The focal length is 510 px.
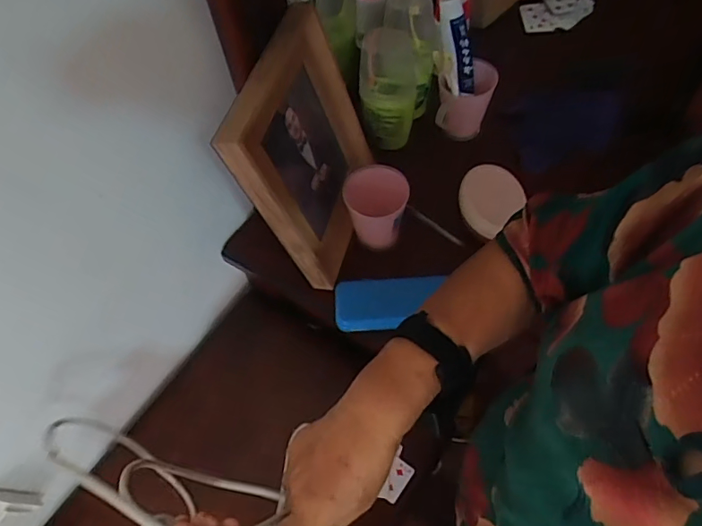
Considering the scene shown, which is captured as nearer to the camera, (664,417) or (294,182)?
(664,417)

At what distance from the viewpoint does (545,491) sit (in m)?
0.320

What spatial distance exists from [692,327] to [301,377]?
33.31 inches

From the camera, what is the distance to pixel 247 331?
0.956 metres

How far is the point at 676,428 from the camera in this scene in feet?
0.813

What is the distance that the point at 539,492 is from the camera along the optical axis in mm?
325

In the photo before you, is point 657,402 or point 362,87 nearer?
point 657,402

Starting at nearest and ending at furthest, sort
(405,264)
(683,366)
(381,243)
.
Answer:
(683,366), (381,243), (405,264)

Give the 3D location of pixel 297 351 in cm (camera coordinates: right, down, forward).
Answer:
(-10.7, 17.6, 102.5)

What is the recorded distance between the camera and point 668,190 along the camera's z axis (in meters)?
0.329

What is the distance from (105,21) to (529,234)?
1.937 feet

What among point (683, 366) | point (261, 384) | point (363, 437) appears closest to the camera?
point (683, 366)

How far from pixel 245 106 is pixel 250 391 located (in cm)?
58.4

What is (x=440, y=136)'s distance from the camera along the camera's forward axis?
92.3 centimetres

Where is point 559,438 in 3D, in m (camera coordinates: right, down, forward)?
(0.132, 0.111, 0.324)

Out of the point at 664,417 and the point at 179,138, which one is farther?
the point at 179,138

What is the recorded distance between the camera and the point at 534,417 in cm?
35.8

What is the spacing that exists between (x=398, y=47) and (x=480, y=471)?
578 millimetres

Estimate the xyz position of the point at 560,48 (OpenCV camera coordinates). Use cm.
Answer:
(43.3, -44.2, 105.6)

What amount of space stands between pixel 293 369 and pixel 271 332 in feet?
0.318

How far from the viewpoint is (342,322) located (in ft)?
2.316

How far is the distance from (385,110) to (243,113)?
311 millimetres

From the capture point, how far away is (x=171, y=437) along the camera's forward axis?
903 millimetres
